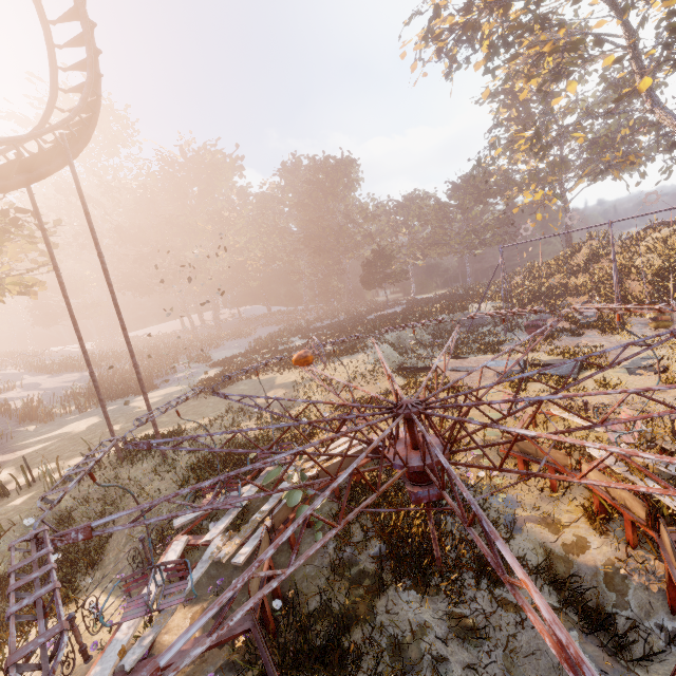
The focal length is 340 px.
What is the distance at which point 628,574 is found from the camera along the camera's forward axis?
561cm

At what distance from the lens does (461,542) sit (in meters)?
6.95

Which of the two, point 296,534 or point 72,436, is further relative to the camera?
point 72,436

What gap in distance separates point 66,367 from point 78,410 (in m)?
16.6

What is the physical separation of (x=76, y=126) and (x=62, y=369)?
35150 mm

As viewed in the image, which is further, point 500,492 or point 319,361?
point 319,361

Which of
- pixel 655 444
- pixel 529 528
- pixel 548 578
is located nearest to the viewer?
pixel 548 578

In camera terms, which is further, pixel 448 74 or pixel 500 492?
pixel 448 74

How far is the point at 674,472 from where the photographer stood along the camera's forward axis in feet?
21.5

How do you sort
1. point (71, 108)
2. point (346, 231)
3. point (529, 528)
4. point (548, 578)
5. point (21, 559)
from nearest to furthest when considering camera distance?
point (548, 578), point (529, 528), point (21, 559), point (71, 108), point (346, 231)

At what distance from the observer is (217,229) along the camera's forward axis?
192 ft

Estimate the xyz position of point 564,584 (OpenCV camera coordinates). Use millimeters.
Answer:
(3907, 4253, 5828)

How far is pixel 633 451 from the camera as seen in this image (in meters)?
3.07

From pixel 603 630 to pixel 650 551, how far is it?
1.90 meters

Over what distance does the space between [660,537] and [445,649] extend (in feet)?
12.4

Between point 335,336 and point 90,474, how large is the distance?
27579mm

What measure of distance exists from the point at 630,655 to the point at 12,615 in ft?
23.6

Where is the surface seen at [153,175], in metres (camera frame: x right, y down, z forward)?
(-30.44, -26.77, 55.81)

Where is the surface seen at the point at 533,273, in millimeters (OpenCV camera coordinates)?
(21485, -7123, 37062)

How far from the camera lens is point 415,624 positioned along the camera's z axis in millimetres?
5555

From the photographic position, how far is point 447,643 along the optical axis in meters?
5.15

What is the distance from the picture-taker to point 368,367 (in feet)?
66.3

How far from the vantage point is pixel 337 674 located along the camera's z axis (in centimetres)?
528
